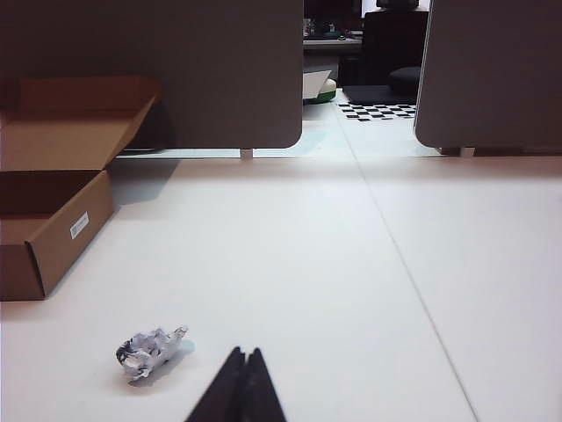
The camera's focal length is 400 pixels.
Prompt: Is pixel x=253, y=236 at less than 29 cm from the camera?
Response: no

